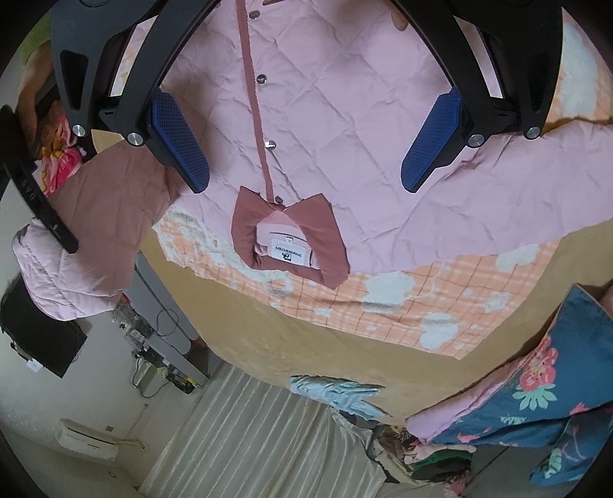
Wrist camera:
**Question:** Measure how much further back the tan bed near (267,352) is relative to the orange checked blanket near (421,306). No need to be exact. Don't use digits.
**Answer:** Fifty-four centimetres

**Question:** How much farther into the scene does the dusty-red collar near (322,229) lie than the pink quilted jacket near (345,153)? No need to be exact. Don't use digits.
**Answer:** Nine centimetres

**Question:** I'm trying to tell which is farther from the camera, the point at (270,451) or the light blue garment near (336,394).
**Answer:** The point at (270,451)

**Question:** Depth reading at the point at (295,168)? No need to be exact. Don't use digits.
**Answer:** Thirty-three centimetres

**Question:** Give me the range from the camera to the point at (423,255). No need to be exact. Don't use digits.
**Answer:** Thirty-three centimetres

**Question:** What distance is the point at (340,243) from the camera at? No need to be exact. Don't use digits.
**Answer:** Thirty-seven centimetres

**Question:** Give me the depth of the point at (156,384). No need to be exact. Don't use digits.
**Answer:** Two hundred eight centimetres

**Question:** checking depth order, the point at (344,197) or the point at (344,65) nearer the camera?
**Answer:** The point at (344,65)

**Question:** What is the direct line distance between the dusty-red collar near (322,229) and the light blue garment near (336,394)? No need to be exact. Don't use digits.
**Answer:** Eighty-six centimetres

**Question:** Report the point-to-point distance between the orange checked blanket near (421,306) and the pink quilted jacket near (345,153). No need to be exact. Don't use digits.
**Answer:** Thirty-four centimetres

